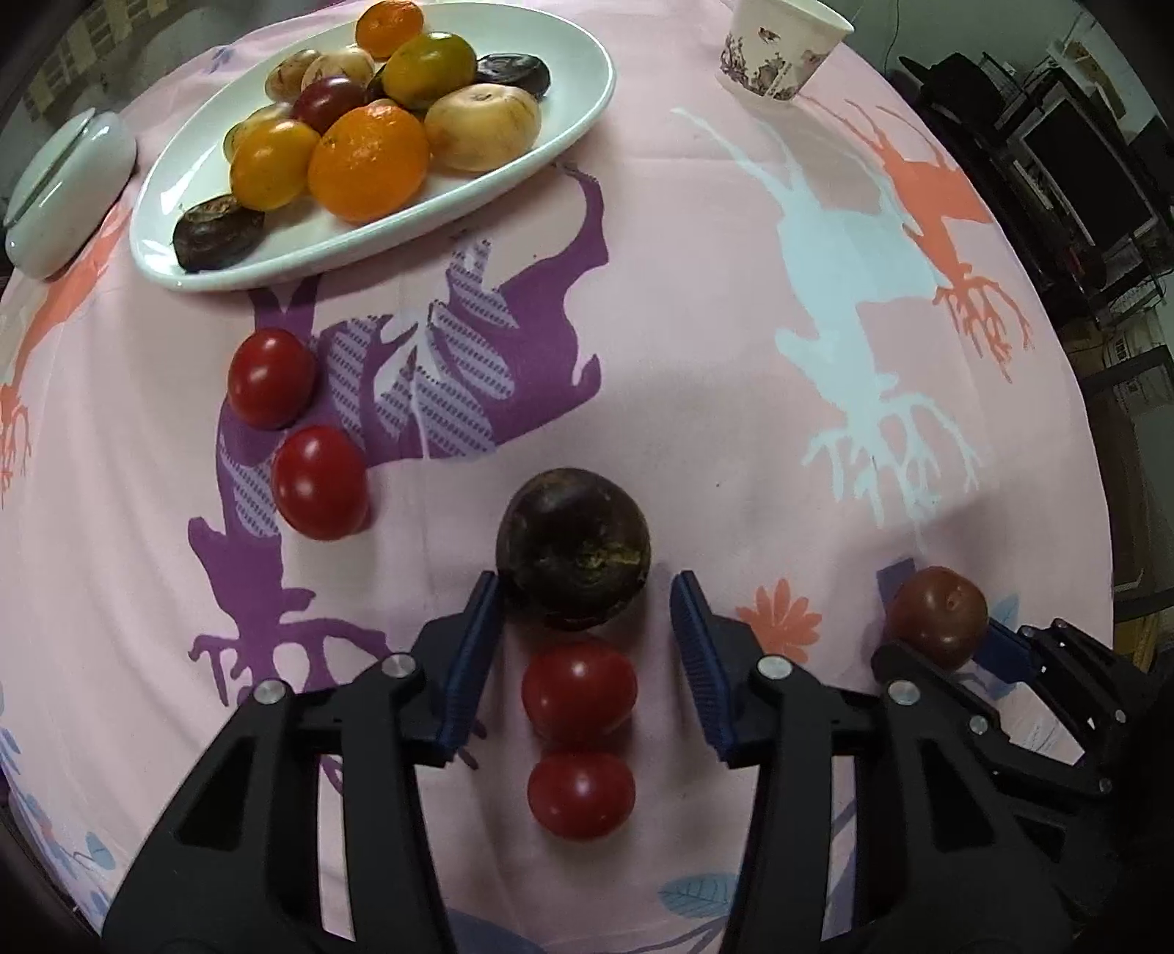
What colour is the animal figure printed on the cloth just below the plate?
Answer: Purple
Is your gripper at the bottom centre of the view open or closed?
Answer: Open
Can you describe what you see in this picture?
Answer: A table with a patterned cloth holds a plate of assorted fruits and vegetables, a patterned cup and several loose round items, with robot grippers reaching in from the bottom and right.
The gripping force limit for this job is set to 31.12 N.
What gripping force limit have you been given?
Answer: 31.12 N
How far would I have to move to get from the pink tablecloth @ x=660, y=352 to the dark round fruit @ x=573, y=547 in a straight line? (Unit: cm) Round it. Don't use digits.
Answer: Eight centimetres
